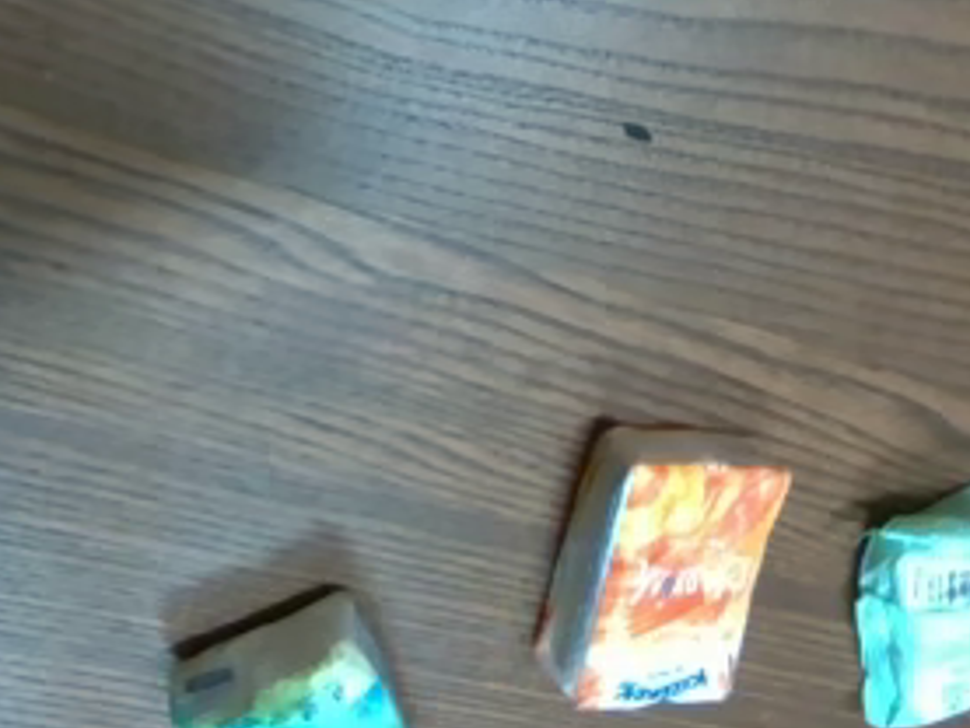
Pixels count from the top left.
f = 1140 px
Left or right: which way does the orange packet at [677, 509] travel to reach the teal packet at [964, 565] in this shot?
Right

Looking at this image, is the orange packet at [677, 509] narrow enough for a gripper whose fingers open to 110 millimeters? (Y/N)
Y

